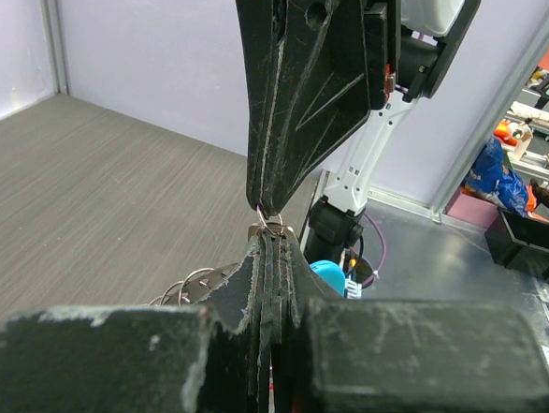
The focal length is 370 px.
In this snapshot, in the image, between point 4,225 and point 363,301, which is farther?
point 4,225

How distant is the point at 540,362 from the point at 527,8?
82.6cm

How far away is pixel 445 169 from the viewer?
2.786 ft

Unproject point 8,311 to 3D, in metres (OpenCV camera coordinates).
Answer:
(-0.353, 0.139, 0.492)

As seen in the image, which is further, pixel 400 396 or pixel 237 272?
pixel 237 272

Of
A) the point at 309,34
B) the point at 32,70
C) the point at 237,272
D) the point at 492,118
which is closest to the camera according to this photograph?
the point at 237,272

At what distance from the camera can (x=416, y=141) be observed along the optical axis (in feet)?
2.712

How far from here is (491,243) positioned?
0.829m

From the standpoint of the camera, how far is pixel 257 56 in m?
0.150

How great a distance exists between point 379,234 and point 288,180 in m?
0.668

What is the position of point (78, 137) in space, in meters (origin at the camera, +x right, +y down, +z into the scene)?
(-0.438, -0.155, 0.821)

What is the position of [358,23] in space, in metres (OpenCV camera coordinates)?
(0.036, -0.077, 0.153)

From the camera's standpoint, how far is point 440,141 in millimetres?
813

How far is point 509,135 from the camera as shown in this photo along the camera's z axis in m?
1.199

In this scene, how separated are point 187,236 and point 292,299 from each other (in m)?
0.606

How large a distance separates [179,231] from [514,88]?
27.70 inches

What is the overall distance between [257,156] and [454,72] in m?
0.725

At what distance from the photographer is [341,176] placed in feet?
1.842

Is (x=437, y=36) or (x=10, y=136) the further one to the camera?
(x=10, y=136)

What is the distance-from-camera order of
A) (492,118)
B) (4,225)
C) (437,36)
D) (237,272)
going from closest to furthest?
(237,272)
(437,36)
(4,225)
(492,118)

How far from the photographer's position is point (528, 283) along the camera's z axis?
2.520ft

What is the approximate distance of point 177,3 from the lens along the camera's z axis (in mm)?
778

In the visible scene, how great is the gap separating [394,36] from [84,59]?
95.1 centimetres
